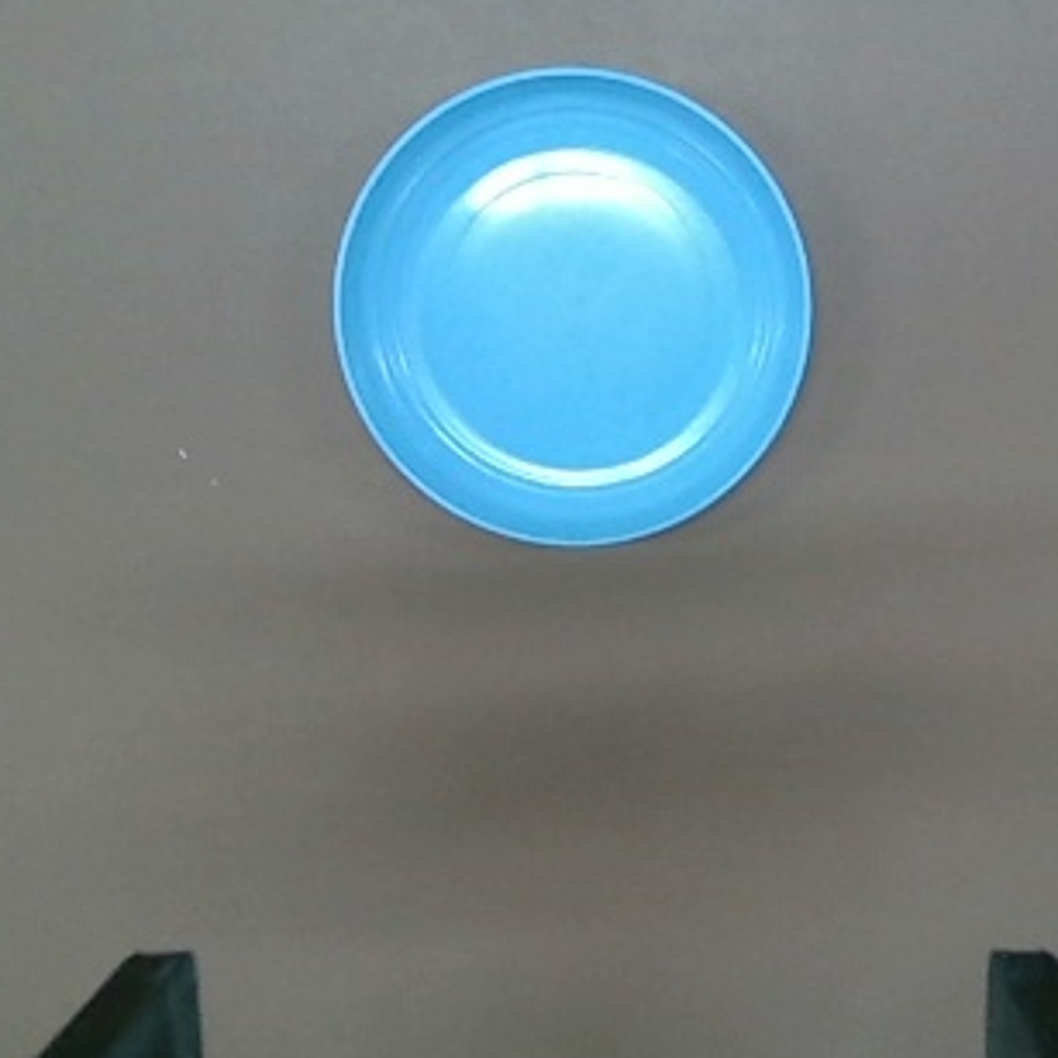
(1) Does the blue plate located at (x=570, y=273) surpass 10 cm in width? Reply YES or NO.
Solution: YES
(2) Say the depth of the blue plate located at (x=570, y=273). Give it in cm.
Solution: About 56.8 cm
